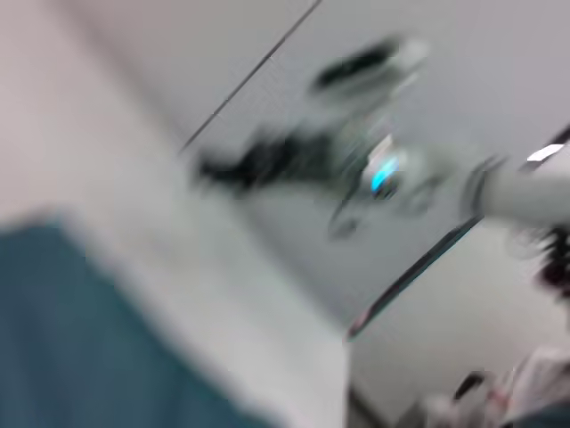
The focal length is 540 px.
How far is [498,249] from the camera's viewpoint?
2.132 meters

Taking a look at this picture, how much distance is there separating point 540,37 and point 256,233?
1.582 feet

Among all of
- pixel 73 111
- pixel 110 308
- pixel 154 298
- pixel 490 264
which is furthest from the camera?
pixel 490 264

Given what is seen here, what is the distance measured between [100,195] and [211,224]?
183mm

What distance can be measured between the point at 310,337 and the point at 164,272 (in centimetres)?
23.2

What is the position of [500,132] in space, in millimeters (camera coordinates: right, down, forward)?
(327, -126, 807)

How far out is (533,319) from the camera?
7.084 feet

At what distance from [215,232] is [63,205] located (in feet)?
0.757

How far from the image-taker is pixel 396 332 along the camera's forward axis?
2.249m

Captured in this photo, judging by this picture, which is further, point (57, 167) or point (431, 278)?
point (431, 278)

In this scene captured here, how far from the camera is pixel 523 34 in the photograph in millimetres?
771

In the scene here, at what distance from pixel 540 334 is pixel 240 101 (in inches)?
71.47

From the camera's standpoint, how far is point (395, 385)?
89.96 inches

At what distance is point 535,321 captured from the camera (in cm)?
215.9

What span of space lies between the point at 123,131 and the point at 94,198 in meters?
0.184

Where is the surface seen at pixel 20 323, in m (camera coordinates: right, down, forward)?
(-0.126, 0.051, 0.267)

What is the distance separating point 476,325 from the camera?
86.41 inches

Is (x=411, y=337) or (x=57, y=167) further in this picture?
(x=411, y=337)

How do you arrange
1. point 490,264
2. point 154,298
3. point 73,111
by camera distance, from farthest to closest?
1. point 490,264
2. point 73,111
3. point 154,298

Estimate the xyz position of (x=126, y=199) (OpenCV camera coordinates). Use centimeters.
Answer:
(-13.9, -1.7, 49.6)

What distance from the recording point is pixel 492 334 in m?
2.193

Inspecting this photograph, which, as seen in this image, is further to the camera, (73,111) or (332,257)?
(332,257)

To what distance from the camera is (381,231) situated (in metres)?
0.863
